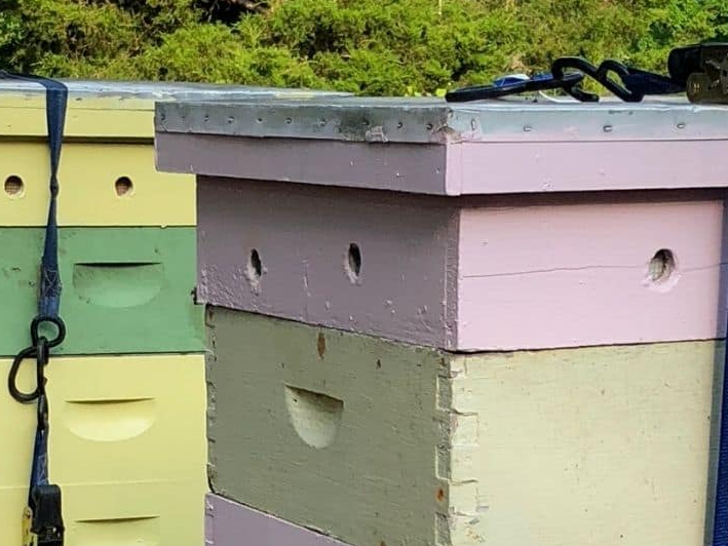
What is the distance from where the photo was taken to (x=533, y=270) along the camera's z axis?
126cm

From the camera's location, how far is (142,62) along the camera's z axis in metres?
10.1

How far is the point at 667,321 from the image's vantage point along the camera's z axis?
1.32 metres

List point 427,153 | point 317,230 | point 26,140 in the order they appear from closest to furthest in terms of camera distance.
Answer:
point 427,153 → point 317,230 → point 26,140

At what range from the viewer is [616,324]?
1.30 m

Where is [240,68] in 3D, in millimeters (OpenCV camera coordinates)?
(-760, -1265, 9551)

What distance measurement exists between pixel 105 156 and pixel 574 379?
48.4 inches

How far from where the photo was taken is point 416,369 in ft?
4.26

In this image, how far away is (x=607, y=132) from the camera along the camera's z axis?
1.24 metres

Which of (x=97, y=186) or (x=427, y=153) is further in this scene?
(x=97, y=186)

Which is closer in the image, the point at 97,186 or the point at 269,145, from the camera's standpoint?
the point at 269,145

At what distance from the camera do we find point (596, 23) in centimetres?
1186

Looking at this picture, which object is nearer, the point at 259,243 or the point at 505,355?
the point at 505,355

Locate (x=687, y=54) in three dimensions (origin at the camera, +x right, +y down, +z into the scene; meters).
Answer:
(0.29, -0.20, 1.37)

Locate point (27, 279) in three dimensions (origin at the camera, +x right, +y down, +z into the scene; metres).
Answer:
(-0.51, 0.01, 2.36)

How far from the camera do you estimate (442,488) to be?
127cm

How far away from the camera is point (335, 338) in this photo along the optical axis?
143 centimetres

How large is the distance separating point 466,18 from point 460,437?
9.62m

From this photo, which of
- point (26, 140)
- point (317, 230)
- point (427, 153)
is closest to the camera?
point (427, 153)

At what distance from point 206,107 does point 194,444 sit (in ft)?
3.29

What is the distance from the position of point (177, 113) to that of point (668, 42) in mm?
12875

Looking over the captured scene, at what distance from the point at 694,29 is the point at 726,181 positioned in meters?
13.4

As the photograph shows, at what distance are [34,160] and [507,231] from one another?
1.26m
